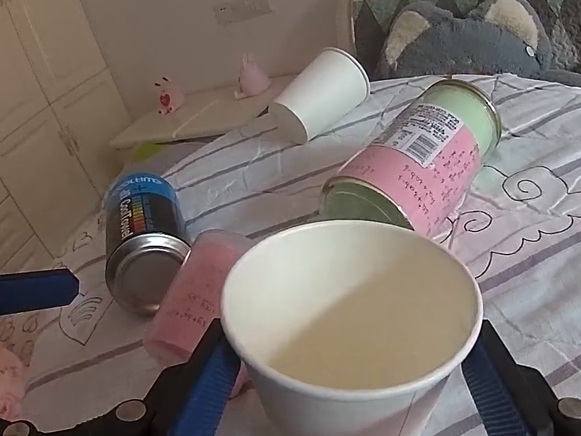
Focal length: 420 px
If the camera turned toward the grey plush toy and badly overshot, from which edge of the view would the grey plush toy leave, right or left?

left

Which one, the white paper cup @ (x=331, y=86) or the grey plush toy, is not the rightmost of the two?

the white paper cup

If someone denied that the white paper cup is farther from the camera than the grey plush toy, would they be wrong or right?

right

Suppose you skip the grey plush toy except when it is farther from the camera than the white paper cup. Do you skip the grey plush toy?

no

